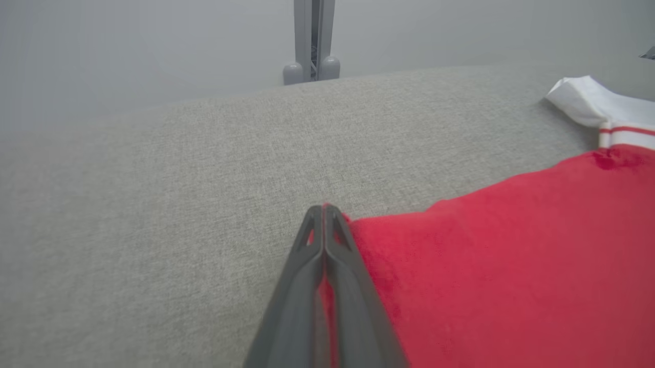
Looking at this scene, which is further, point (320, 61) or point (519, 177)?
point (320, 61)

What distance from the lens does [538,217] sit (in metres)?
0.14

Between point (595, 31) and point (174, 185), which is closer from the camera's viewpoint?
point (174, 185)

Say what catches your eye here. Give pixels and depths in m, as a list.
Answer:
- grey metal post (305,40): 0.455 m

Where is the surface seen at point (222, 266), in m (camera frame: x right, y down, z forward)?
(-0.049, 0.034, 0.116)

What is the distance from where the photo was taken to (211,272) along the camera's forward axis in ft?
0.37

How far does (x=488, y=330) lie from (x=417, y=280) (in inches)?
1.33

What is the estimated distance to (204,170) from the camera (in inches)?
5.97

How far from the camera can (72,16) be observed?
1.048 ft

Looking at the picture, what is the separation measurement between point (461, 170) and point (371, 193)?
0.211ft

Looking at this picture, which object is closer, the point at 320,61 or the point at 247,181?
the point at 247,181

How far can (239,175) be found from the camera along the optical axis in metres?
0.15

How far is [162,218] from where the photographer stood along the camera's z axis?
5.10 inches

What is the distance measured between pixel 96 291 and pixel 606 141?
31.9 cm

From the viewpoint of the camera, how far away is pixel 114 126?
0.18 m

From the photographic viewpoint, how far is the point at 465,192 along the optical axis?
0.488 feet

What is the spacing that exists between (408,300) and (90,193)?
0.18 metres

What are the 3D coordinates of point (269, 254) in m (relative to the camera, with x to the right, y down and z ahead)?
(-0.028, 0.029, 0.120)
